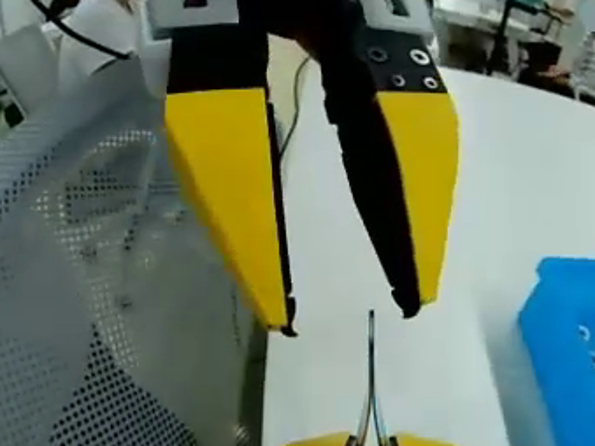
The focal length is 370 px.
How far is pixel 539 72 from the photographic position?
1.759m

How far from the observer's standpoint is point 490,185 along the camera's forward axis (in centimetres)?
33.9

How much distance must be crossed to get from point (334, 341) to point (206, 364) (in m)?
0.076

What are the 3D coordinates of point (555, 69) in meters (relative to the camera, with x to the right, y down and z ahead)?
(1.449, -0.961, 1.657)

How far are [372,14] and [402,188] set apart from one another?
0.049 meters

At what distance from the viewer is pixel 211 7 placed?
0.247 ft

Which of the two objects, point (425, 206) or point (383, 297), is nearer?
point (425, 206)

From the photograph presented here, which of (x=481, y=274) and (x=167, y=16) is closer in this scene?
(x=167, y=16)

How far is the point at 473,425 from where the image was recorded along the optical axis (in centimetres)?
16.4

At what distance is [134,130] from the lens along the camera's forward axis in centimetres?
19.0

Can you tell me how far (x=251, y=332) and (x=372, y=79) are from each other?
0.612 ft

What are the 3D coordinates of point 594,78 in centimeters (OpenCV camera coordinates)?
(156.0, -86.3, 144.0)

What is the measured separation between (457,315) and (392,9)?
0.647 feet

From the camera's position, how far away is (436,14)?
1.674 m

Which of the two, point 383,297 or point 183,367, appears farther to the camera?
point 383,297

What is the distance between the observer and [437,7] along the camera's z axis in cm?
168.4

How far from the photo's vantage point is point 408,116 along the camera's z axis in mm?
72
